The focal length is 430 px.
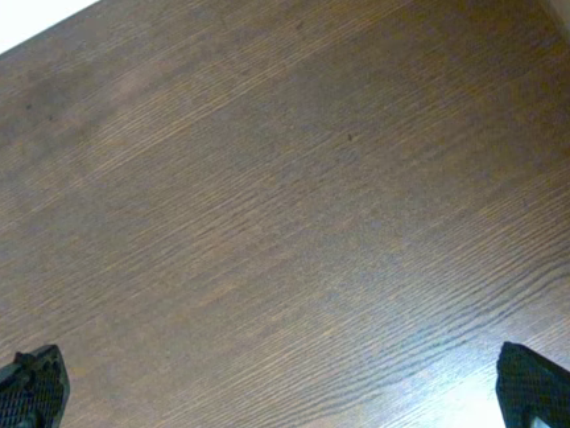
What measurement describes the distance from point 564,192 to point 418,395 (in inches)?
8.25

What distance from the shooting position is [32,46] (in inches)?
15.04

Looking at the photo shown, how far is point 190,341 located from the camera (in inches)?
13.82

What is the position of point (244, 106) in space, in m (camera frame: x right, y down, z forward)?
(-0.036, -0.095, 0.376)

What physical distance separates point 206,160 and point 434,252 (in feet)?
0.683

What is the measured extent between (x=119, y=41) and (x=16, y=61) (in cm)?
9.6

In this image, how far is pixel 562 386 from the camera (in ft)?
0.249

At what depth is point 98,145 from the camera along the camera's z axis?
0.371 metres

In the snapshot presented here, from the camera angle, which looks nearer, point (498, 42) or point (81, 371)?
point (81, 371)

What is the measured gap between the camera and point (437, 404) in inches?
13.59

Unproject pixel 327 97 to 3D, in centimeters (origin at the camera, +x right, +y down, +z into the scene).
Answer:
(3.7, -10.3, 37.7)

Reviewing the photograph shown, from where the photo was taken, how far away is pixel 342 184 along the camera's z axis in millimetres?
367

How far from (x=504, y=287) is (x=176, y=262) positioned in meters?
0.273

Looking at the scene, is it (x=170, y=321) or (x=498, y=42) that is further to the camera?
(x=498, y=42)

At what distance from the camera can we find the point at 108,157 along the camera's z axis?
37.0 centimetres

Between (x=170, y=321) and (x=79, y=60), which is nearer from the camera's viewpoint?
(x=170, y=321)

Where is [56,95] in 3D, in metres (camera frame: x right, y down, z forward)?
(-0.206, -0.106, 0.377)

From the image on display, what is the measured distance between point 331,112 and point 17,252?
0.976 ft

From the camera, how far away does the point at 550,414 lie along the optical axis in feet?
0.257

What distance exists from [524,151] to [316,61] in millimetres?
196

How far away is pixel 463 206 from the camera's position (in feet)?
1.197
